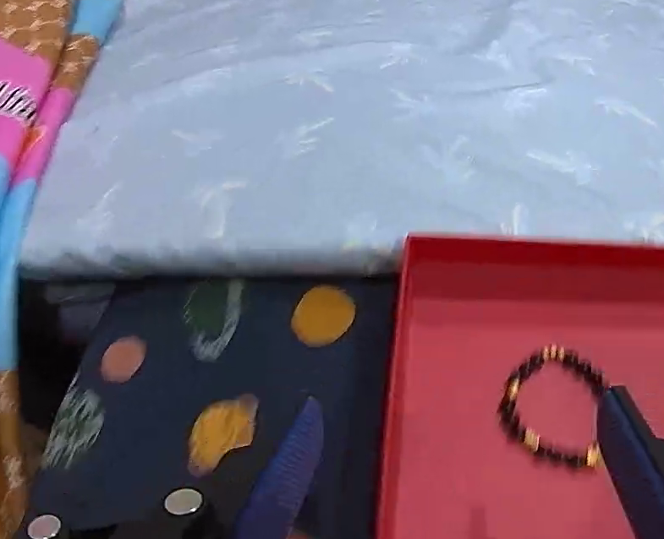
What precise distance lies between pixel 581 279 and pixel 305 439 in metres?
0.206

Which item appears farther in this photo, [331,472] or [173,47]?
[173,47]

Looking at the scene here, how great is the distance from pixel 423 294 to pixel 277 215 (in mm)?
96

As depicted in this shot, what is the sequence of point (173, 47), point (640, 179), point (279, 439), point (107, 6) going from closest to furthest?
point (279, 439) < point (640, 179) < point (173, 47) < point (107, 6)

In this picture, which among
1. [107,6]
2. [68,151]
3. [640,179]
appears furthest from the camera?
[107,6]

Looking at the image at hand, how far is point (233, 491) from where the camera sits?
0.285ft

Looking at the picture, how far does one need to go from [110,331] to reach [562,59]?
0.448 meters

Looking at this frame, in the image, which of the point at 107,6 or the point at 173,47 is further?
the point at 107,6

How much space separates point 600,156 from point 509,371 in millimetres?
176

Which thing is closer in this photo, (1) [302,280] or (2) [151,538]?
(2) [151,538]

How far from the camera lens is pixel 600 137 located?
337 mm

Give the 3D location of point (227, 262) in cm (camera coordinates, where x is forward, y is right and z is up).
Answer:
(29.9, -6.1, 0.4)

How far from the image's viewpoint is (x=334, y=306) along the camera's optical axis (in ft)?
0.981

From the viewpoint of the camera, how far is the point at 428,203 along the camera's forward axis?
301 mm

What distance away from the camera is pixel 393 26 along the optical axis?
49.8cm

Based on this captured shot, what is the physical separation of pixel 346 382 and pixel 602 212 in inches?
7.16

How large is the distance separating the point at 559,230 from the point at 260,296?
7.05 inches

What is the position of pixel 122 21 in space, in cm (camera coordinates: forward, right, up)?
(59.0, -29.2, 31.3)

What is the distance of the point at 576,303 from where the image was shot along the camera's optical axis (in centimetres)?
27.2

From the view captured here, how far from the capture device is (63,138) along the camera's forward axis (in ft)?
1.280

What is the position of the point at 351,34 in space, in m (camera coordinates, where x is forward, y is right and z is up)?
(0.486, 0.011, 0.235)

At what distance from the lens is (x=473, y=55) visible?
0.439 meters

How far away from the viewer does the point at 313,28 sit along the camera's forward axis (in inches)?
19.89
